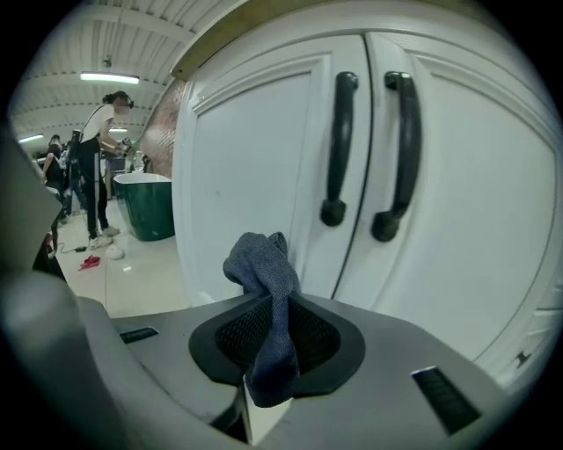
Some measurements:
Input: Give a pixel on the dark blue cloth, and its distance along the optical axis in inches.
Output: x=264, y=281, 3.9 in
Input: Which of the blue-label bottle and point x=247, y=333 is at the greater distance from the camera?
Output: This image doesn't seem to have a blue-label bottle in it.
